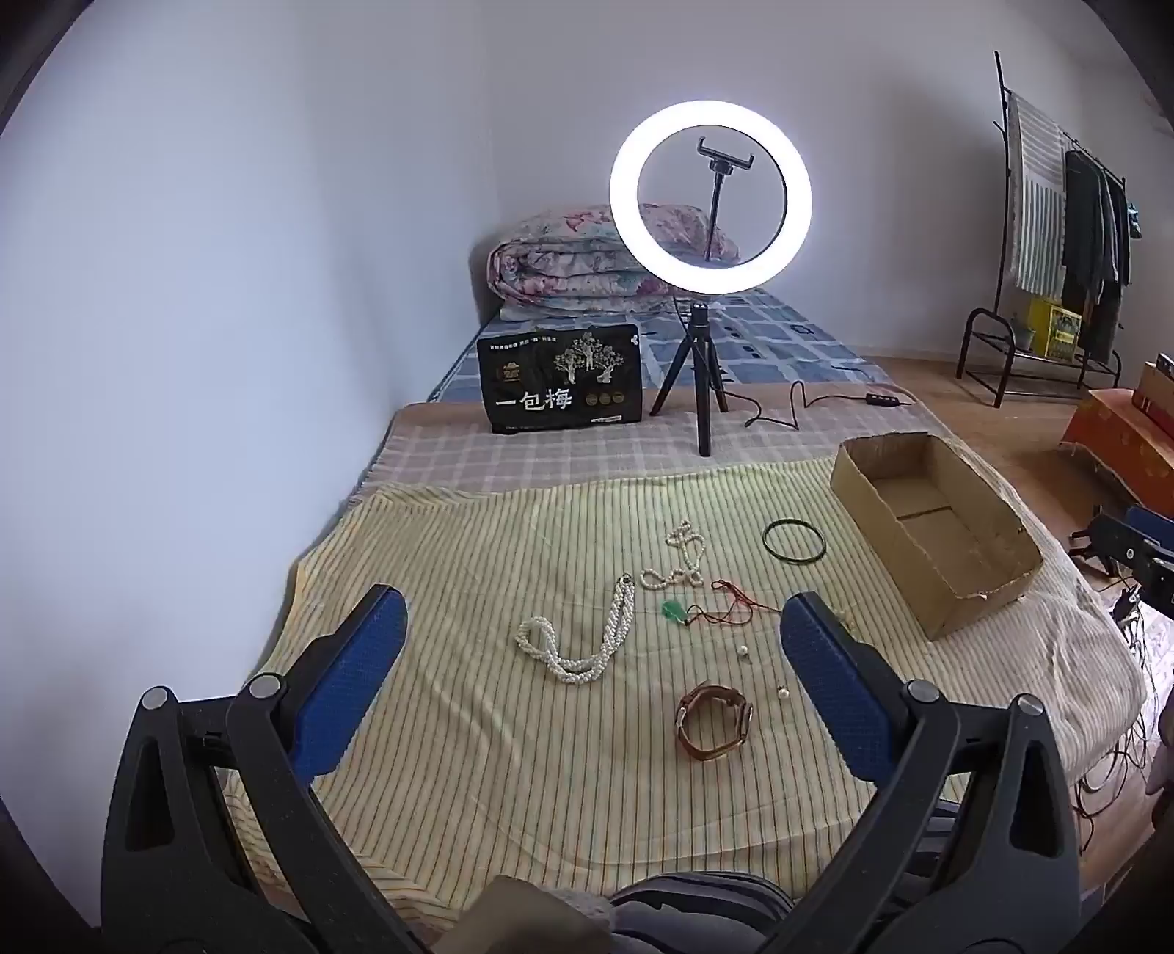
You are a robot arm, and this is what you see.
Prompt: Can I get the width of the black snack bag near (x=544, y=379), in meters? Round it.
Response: 0.14m

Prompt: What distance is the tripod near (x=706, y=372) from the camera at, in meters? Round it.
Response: 0.59m

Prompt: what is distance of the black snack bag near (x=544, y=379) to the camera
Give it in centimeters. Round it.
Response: 64cm

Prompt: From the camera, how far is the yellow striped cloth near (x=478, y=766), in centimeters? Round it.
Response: 27cm

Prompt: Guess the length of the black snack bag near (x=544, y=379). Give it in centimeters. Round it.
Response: 23cm

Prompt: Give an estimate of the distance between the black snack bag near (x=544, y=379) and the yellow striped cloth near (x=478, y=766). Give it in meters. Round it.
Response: 0.51m

